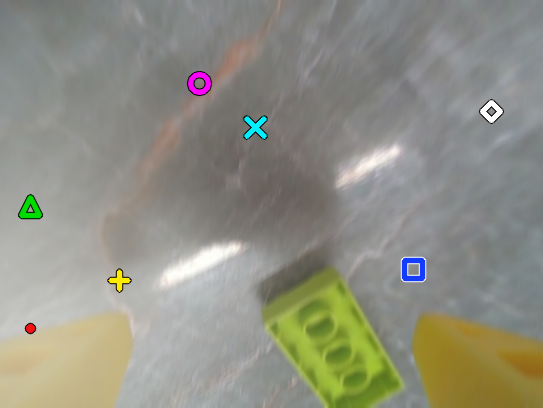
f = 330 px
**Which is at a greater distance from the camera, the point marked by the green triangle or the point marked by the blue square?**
the point marked by the blue square

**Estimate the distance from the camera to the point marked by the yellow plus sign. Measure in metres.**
0.114 m

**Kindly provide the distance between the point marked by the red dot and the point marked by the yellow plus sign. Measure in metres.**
0.035 m

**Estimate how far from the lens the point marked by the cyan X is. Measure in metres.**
0.106 m

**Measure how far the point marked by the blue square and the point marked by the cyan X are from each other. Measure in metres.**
0.086 m

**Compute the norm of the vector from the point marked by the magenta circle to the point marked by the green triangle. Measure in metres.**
0.064 m

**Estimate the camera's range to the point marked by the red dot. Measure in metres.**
0.115 m

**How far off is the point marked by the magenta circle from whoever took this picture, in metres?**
0.099 m

